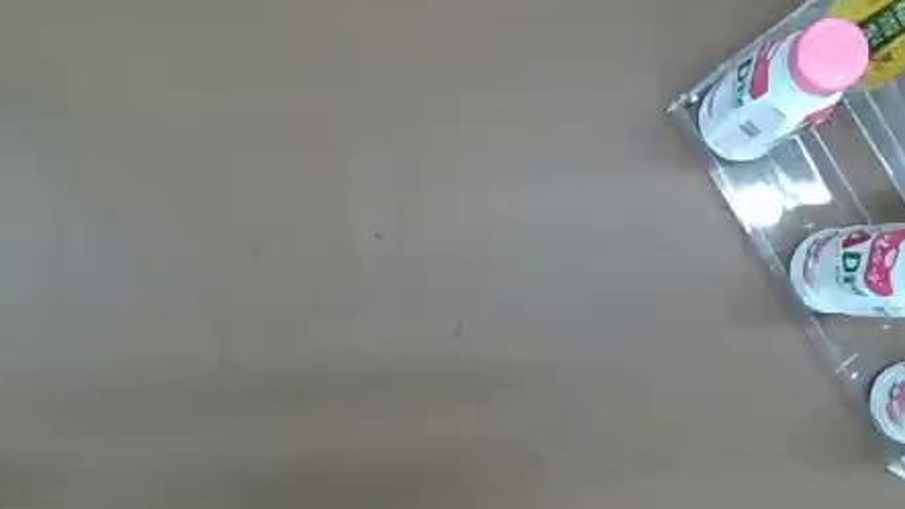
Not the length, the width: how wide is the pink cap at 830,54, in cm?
Best guess: 3.9 centimeters.

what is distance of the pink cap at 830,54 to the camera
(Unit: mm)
Estimated at 420 millimeters.

